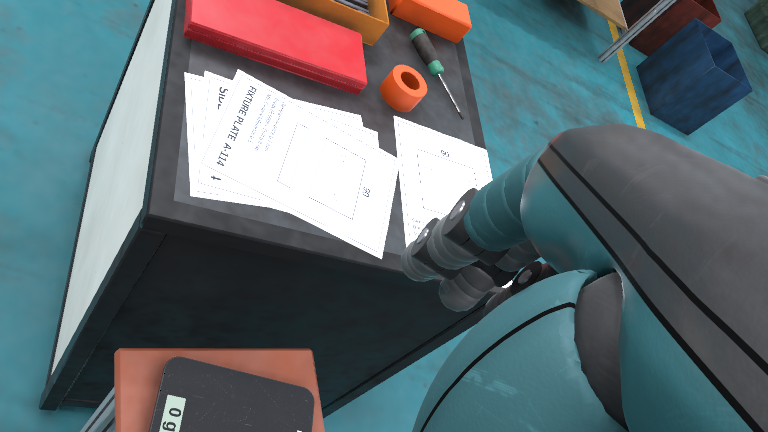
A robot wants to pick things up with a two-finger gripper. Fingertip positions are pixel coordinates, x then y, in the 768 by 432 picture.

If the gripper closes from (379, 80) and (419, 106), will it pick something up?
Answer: Yes

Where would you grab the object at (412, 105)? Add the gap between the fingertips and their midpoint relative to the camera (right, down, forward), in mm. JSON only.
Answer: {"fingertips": [[381, 74], [419, 108]], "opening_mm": 90, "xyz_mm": [30, -221, 1176]}

